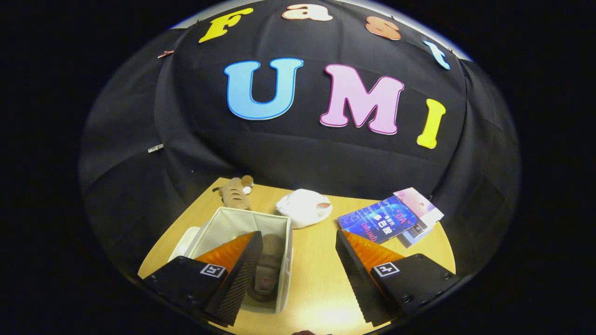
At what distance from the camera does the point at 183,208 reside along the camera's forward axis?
2.477 ft

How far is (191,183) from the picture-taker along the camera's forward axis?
0.801 meters

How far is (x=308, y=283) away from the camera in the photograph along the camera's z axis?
30.9 centimetres

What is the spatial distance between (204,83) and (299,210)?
776 millimetres

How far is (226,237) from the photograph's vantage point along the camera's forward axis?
36.3cm

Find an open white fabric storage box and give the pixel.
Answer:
(284,232)

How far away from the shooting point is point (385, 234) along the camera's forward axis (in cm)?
40.3

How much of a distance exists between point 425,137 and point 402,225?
53.9cm

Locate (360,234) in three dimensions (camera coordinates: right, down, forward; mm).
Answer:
(184, 225, 430)

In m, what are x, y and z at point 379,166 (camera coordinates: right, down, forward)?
(0.375, -0.038, 0.677)

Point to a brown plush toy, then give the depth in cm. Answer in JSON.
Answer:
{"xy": [235, 191], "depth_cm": 56.9}

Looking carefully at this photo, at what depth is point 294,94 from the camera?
52.7 cm

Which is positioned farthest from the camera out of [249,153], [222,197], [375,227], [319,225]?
[249,153]

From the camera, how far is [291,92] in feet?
1.709

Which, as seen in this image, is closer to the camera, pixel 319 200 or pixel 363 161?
pixel 319 200

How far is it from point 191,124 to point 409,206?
1.122 metres

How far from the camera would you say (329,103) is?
0.537 metres

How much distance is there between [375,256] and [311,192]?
414mm

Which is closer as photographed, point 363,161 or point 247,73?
point 247,73

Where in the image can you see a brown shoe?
(269, 267)
